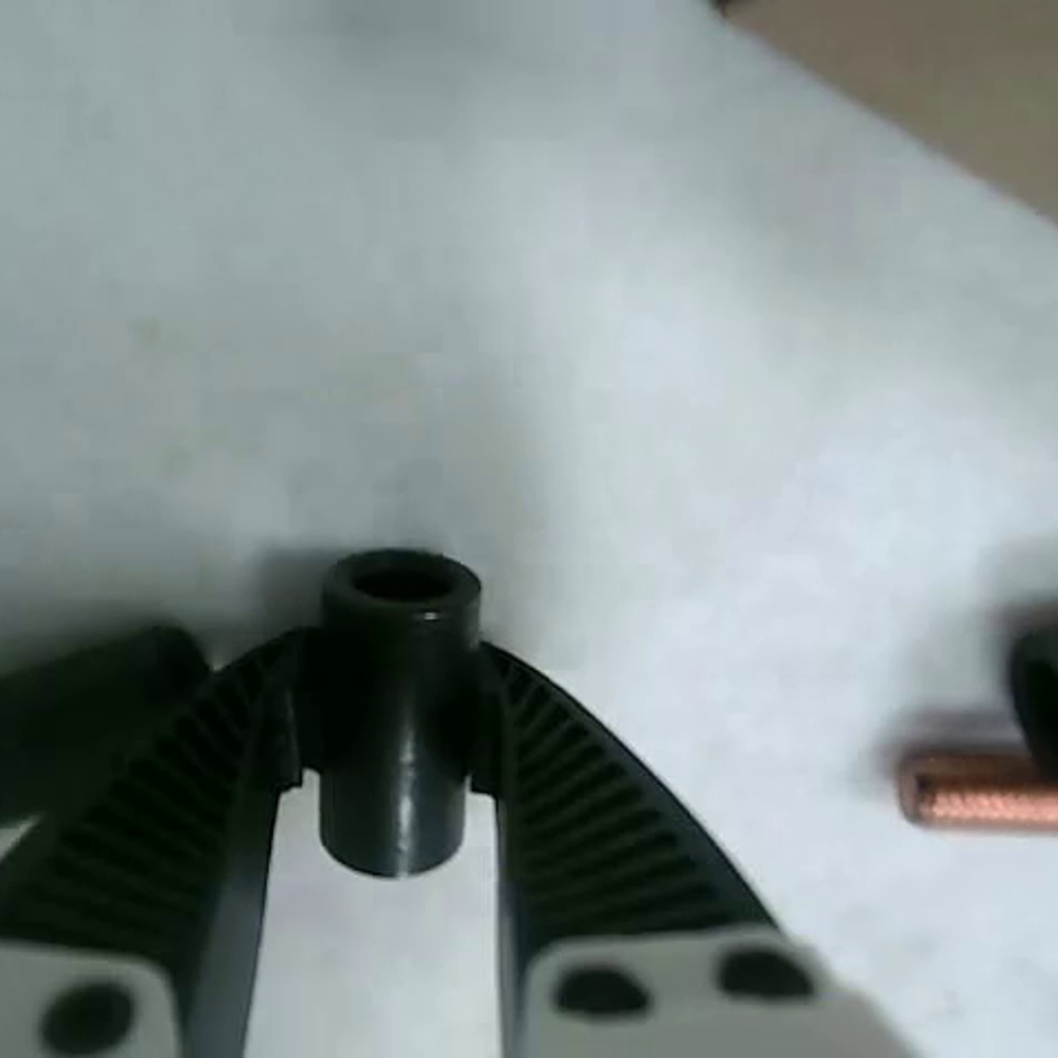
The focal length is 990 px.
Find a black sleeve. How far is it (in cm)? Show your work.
Location: (402, 739)
Endpoints: (384, 878), (398, 550)
Apparent span = √((398 - 384)² + (878 - 550)²) = 328 px
Real span ≈ 4.0 cm
Depth = focal length · real span / apparent span = 990 · 4.0 / 328 = 12.1 cm
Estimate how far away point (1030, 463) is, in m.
0.106
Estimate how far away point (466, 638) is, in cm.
10.9
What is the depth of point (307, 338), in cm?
10.2
